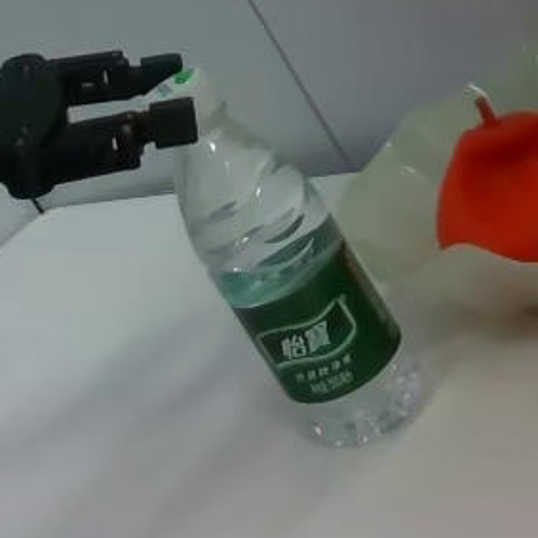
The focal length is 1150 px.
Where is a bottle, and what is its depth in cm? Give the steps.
Pixel: (270, 244)
Endpoints: (171, 80), (383, 434)
Apparent size = sqrt((383 - 171)**2 + (434 - 80)**2) = 413 px
True size ~ 18.3 cm
Distance = focal length * true size / apparent size = 1150 * 18.3 / 413 = 51.0 cm
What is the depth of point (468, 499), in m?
0.44
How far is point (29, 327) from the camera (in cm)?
86.4
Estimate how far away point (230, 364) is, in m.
0.64
